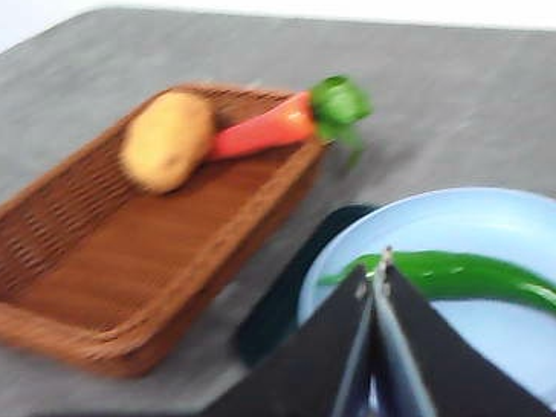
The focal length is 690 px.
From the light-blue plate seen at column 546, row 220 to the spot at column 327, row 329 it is 15.2 in.
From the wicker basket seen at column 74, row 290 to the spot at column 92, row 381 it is 3.2 in.
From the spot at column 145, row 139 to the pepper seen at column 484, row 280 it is 11.4 in.
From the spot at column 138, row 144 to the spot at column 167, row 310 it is 7.7 in.
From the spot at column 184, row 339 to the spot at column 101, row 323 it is 2.2 in.
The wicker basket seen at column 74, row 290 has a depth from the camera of 20.3 in.
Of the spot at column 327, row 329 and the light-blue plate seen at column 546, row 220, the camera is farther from the light-blue plate seen at column 546, row 220.
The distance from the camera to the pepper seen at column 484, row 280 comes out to 16.3 in.
